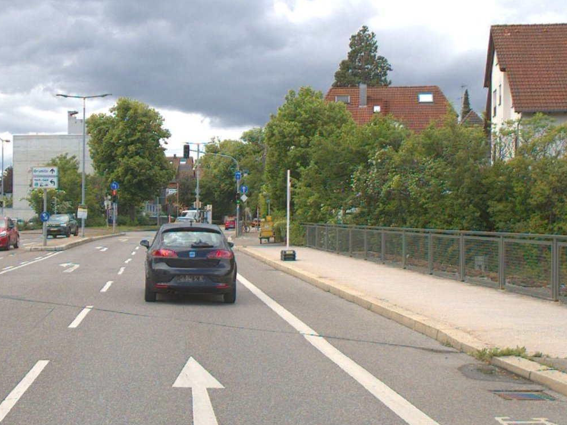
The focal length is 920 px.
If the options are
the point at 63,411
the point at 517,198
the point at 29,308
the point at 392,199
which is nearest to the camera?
the point at 63,411

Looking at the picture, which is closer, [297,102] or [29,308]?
[29,308]

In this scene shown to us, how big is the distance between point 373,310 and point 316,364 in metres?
6.29

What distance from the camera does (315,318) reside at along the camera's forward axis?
47.9 ft

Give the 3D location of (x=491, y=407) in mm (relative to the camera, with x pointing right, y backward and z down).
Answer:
(1756, -7952, 1573)

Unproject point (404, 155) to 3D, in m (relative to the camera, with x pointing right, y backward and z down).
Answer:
(5.21, -40.38, -2.36)

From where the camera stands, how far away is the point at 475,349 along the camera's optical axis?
37.2 feet

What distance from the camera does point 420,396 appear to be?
27.2 ft

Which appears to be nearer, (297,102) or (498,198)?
(498,198)

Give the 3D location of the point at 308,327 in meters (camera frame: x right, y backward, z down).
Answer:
(0.36, -13.35, 1.59)

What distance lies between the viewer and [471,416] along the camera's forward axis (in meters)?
7.54

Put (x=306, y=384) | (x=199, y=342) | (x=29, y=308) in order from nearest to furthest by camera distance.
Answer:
(x=306, y=384), (x=199, y=342), (x=29, y=308)

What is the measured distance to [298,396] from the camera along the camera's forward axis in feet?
27.0

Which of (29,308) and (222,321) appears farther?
(29,308)

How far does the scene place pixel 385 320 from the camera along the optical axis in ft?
48.2

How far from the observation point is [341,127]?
1962 inches

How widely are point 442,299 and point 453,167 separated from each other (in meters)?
23.9

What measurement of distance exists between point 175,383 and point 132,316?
586cm

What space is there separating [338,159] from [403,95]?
110 feet

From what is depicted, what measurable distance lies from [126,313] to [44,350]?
438 cm

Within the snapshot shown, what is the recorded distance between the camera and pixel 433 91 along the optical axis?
75339 millimetres

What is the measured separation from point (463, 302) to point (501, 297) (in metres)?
1.07

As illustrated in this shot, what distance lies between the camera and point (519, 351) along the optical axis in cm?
1058
